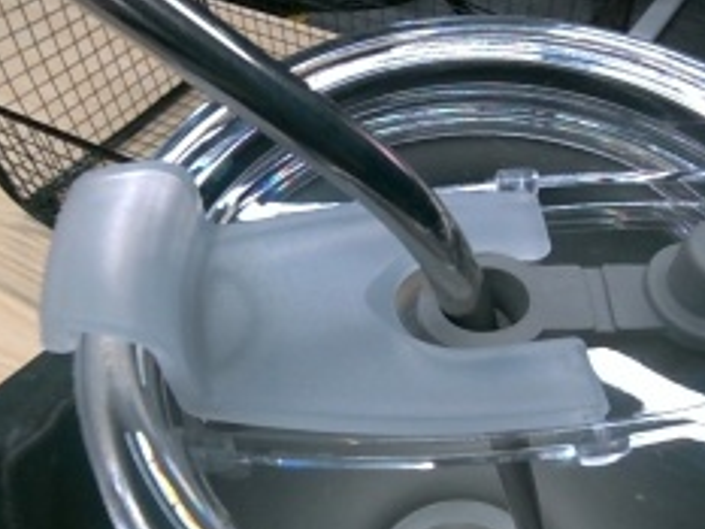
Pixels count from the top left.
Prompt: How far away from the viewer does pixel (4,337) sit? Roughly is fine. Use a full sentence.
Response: Pixel (4,337) lies at roughly 0.40 m from the camera.

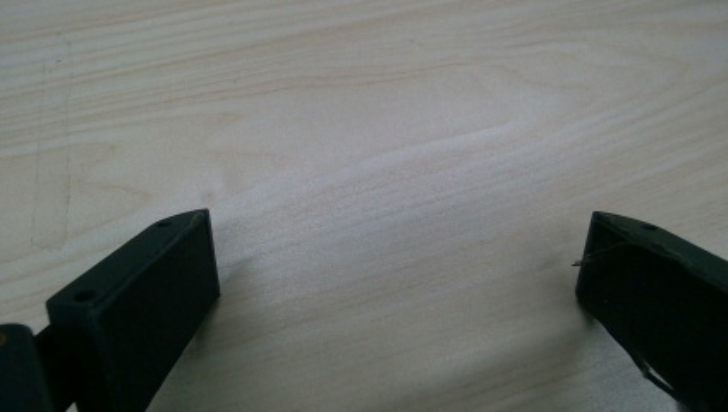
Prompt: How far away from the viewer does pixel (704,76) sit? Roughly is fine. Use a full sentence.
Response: Pixel (704,76) lies at roughly 0.14 m from the camera.

